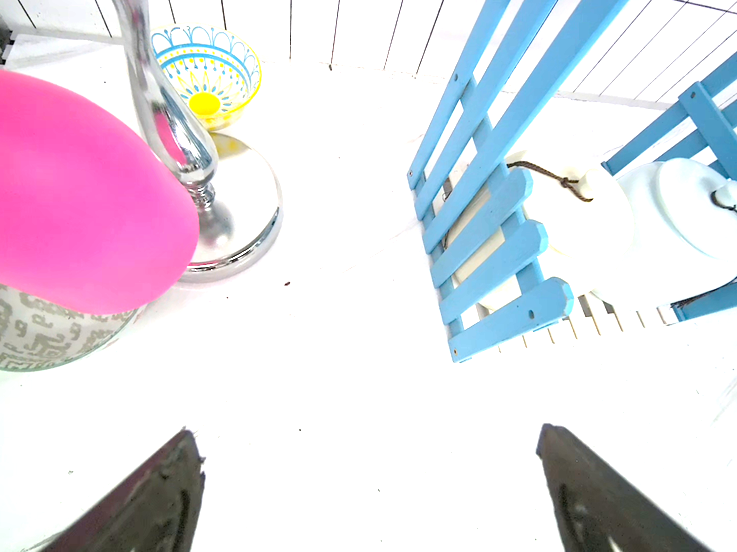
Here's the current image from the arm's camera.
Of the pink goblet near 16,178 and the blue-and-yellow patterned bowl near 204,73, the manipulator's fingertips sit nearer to the pink goblet.
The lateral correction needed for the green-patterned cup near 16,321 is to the left.
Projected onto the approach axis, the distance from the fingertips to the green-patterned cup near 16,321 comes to 13.2 centimetres.
